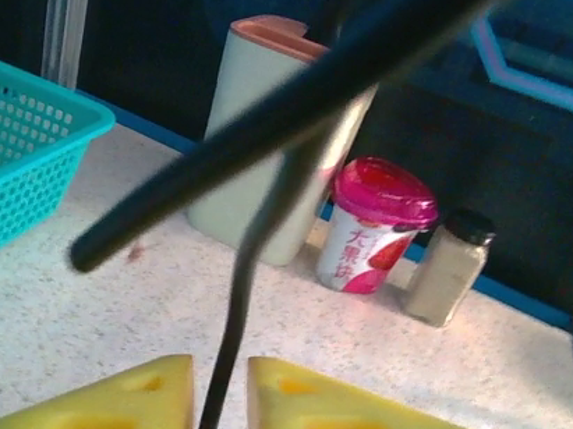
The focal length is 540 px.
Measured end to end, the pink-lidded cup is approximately 128 millimeters.
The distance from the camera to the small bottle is 474 millimeters.
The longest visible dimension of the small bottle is 110 millimeters.
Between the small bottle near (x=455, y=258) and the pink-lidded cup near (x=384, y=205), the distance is 82 millimeters.
